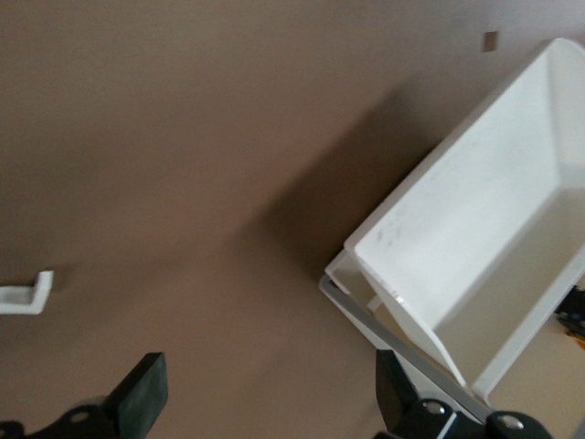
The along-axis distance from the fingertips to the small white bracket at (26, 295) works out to 11.3 centimetres.
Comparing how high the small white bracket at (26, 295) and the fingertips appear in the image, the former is higher.
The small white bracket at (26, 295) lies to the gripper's left.
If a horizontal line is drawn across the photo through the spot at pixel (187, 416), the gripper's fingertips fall above it.
